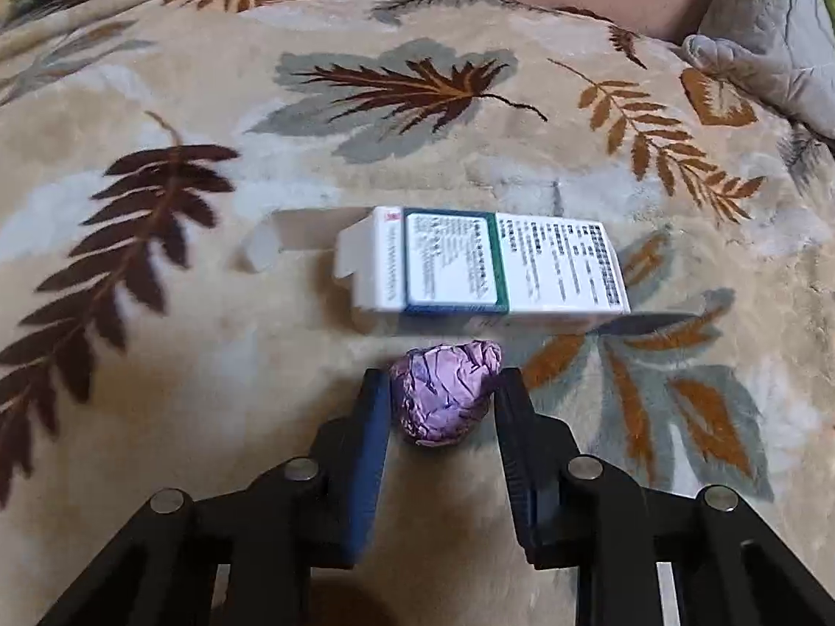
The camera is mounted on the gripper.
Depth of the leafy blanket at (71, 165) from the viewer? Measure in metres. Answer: 0.143 m.
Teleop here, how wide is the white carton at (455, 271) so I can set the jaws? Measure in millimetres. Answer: 35 mm.
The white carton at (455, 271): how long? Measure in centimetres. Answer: 8.8 cm.
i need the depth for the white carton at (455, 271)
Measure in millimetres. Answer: 125 mm.
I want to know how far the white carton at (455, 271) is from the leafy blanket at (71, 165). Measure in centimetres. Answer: 17.1 cm.
